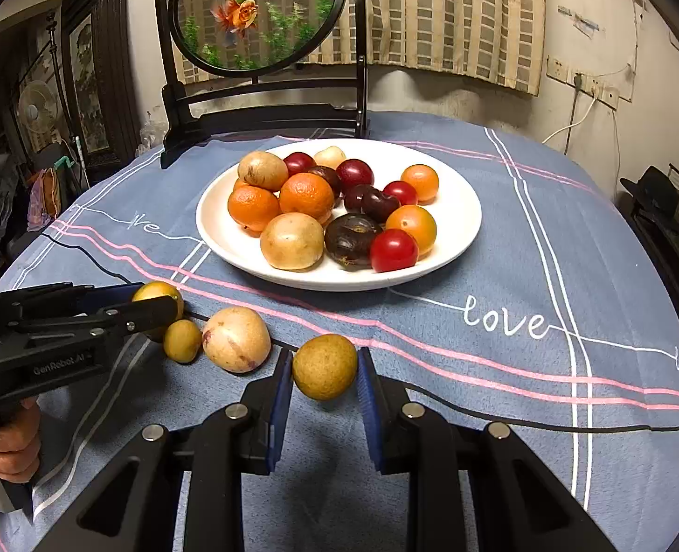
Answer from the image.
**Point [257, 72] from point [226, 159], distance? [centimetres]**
Somewhere around 15.7 cm.

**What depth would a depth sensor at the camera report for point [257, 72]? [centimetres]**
I'd say 35.5 cm.

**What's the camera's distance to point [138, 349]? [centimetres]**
It's about 16.5 cm away.

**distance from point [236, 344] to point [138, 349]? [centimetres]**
roughly 9.4 cm

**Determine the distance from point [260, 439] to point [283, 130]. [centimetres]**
50.1 cm or so.

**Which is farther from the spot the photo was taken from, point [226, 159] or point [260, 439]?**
The farther one is point [226, 159].

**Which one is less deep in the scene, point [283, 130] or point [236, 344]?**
I'd say point [236, 344].

